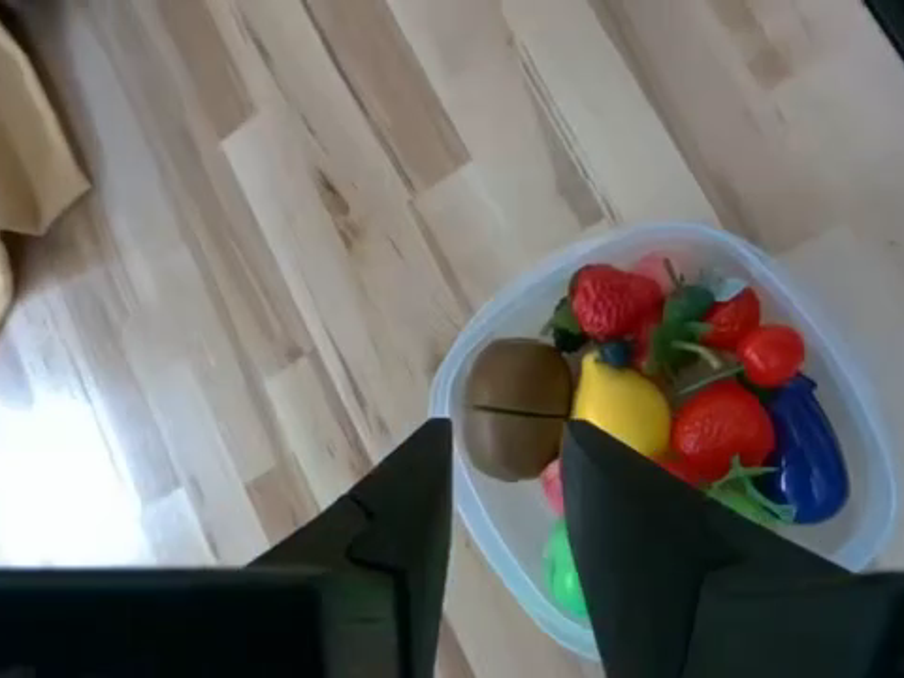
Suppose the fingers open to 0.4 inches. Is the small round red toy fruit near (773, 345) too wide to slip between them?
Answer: Yes
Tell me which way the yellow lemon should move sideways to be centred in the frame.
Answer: left
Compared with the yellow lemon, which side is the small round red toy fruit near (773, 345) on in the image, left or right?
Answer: right
